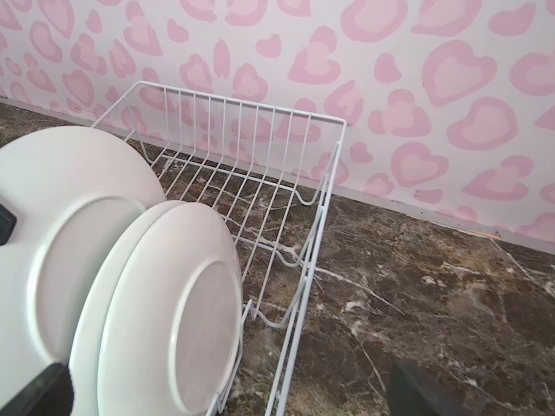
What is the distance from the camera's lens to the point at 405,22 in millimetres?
409

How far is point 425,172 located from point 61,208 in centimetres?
48.7

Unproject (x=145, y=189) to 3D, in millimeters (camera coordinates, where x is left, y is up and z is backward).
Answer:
(101, 13, -247)

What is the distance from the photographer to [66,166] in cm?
19.2

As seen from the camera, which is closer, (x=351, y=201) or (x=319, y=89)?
(x=319, y=89)

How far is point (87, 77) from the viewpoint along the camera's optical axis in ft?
1.895

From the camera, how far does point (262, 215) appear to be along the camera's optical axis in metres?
0.506

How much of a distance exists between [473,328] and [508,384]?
2.19 inches

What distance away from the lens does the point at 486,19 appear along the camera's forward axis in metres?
0.391

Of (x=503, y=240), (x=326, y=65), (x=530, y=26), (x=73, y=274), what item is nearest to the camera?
(x=73, y=274)

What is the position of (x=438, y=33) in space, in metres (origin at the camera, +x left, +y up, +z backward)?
(-0.181, 0.187, -0.409)

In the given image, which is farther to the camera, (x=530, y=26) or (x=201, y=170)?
(x=201, y=170)

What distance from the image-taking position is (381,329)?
416mm

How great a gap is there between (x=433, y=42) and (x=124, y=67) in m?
0.467

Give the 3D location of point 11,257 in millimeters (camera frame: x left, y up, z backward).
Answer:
(139, -25, -160)

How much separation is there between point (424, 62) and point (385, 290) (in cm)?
26.4

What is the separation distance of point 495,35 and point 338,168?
0.812 ft

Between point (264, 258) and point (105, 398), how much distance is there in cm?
29.1

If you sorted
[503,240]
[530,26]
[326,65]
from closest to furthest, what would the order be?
[530,26]
[326,65]
[503,240]

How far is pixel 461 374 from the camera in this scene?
39.6 centimetres

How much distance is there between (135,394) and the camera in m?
0.192

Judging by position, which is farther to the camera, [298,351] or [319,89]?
[319,89]

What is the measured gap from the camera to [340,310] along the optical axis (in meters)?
0.424
